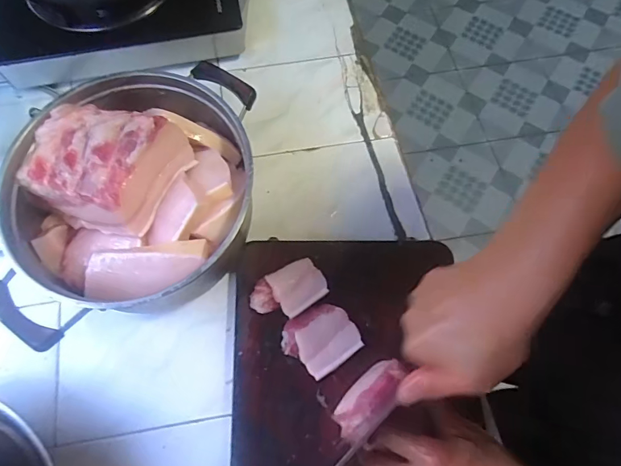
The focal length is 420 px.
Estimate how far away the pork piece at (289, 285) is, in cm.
46.0
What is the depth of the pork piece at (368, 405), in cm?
40.2
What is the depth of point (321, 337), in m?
0.432
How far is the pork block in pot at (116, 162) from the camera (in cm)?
43.4
